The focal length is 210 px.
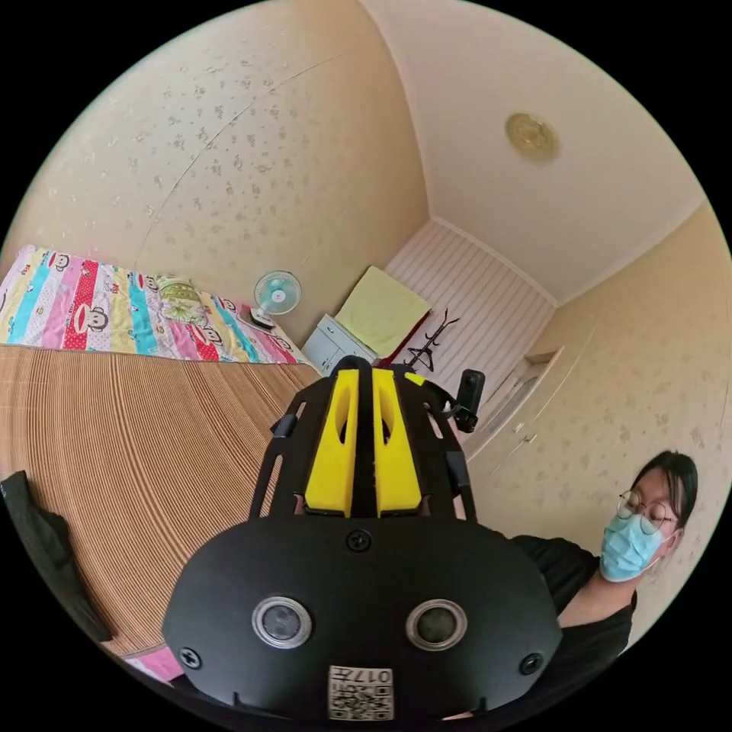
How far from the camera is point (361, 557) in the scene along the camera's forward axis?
0.04 metres

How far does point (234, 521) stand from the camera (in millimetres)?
514

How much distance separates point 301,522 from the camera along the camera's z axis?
49 millimetres

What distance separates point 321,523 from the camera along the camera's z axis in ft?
0.16

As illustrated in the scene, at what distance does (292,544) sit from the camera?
1.73 inches

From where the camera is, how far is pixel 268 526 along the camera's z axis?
0.05 meters

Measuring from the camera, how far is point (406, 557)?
0.139ft

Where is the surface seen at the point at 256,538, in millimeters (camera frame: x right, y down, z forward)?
(-32, 46, 44)

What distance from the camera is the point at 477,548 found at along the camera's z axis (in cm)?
4.3

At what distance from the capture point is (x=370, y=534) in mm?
48

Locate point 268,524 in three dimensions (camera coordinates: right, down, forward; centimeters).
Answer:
(-2.9, 4.3, 4.8)

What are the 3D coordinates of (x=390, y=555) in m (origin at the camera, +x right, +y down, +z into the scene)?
(0.005, 0.046, 0.043)
